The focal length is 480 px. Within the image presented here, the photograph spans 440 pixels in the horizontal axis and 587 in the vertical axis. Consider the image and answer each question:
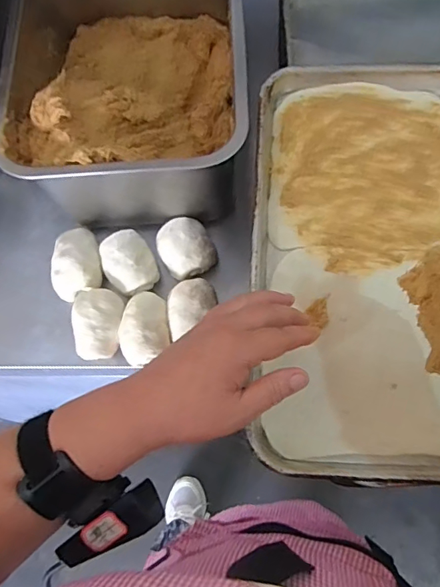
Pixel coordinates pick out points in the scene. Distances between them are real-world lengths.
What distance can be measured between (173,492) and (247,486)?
0.195 metres

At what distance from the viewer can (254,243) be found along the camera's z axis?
0.436 metres

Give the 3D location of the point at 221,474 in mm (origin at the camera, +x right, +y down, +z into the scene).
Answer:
(8, 480, 1236)

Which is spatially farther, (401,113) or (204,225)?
(204,225)

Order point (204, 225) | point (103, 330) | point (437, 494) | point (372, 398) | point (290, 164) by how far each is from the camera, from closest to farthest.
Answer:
point (372, 398) → point (290, 164) → point (103, 330) → point (204, 225) → point (437, 494)

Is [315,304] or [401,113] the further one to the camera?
[401,113]

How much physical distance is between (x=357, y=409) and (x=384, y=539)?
3.195 feet

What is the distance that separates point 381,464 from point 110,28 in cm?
65.5

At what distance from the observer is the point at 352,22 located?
582 millimetres

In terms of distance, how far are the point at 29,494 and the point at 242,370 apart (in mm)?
150

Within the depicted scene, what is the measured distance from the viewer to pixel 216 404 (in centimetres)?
29.8

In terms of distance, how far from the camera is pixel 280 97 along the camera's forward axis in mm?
513

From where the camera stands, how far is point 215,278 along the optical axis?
1.953ft

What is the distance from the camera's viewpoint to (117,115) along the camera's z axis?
54.0 centimetres

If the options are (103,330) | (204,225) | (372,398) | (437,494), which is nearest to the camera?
(372,398)

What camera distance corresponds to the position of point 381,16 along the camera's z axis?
58.0cm

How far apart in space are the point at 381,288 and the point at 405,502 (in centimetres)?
96.5

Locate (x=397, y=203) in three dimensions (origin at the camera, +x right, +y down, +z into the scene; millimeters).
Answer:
(175, -86, 462)

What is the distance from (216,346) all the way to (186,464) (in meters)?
1.010

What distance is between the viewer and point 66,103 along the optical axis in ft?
1.685

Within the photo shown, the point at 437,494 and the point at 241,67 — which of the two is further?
the point at 437,494

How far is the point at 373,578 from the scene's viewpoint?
0.325m

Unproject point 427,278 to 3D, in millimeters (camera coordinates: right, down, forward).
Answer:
(156, -10, 351)
